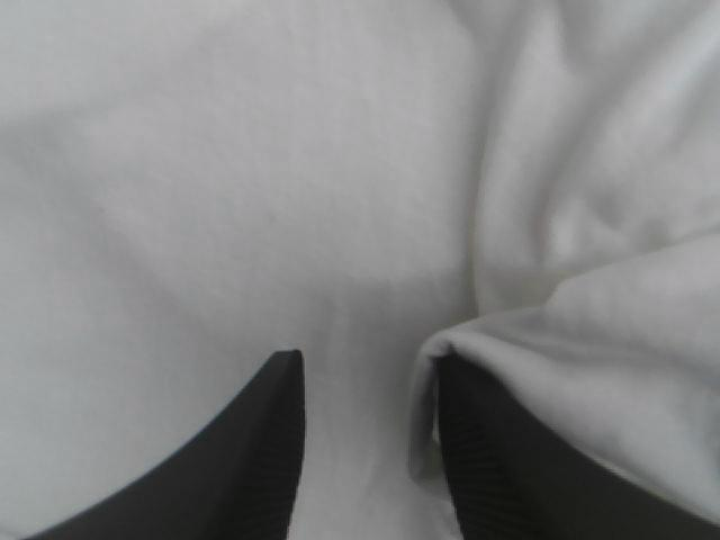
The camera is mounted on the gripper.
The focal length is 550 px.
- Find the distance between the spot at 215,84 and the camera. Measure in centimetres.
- 12.7 cm
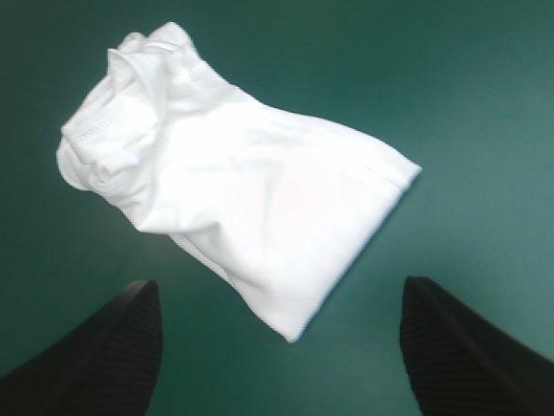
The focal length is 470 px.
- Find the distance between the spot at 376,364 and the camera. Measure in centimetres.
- 30.2 cm
